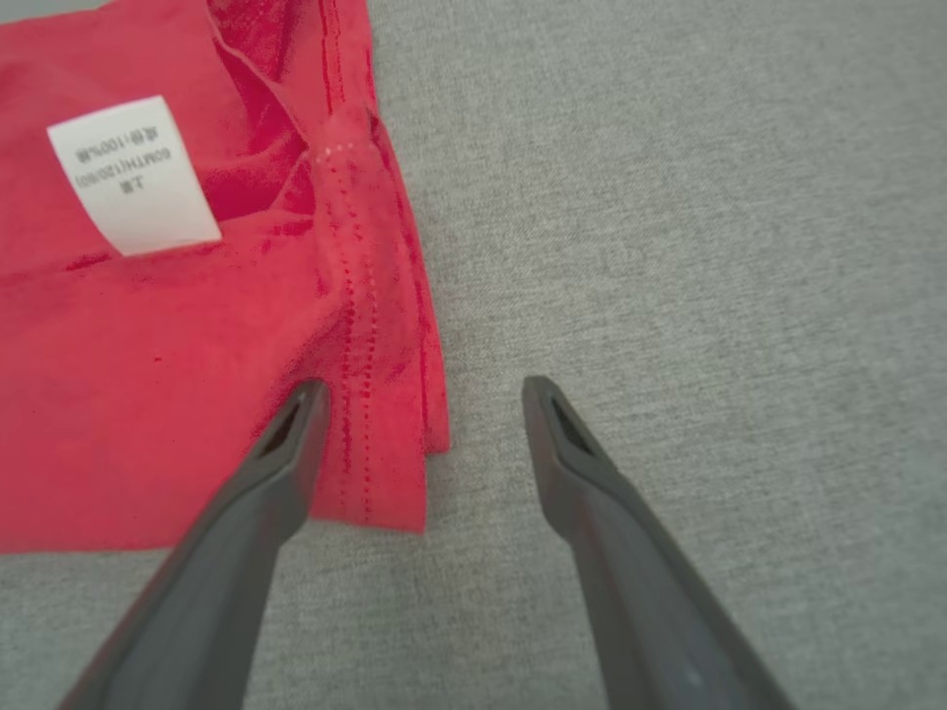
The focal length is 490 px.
How much is the width of the small white label, in centimeters? Digits only.
Answer:
2.7
Which is farther from the spot the photo was taken from, the small white label or the garment @ (33,381)?
Answer:
garment
